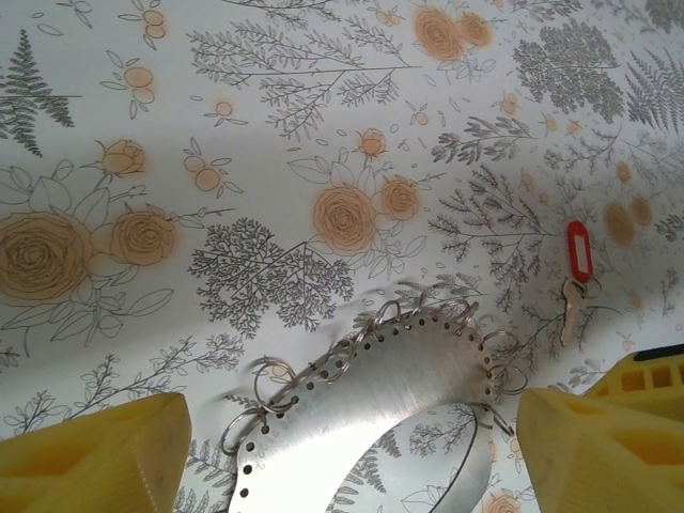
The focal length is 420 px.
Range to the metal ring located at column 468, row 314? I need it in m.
0.263 metres
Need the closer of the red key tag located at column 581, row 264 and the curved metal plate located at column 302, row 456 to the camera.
the curved metal plate
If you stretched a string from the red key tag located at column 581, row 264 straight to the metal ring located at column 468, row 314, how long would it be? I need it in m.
0.123 metres
